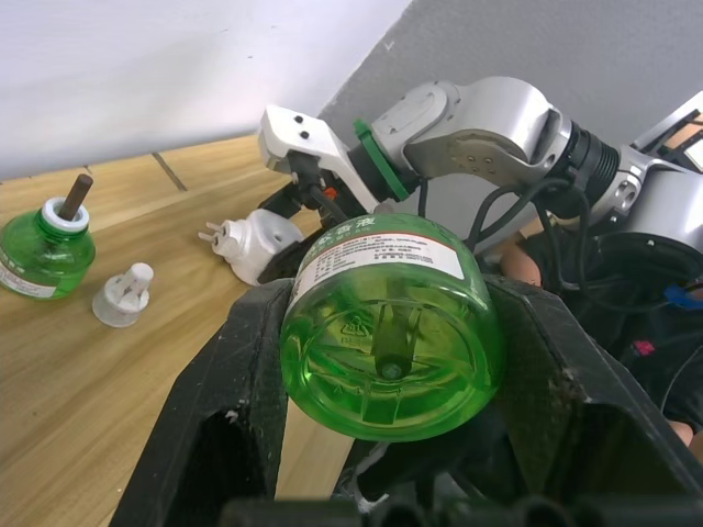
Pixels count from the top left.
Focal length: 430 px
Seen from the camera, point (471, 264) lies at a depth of 9.2 cm.
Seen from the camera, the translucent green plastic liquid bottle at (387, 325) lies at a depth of 7.9 cm.
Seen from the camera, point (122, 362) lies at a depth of 24.9 cm.
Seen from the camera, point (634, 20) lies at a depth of 55.7 cm.
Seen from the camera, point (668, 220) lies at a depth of 27.9 cm.
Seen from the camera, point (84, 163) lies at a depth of 34.1 cm.
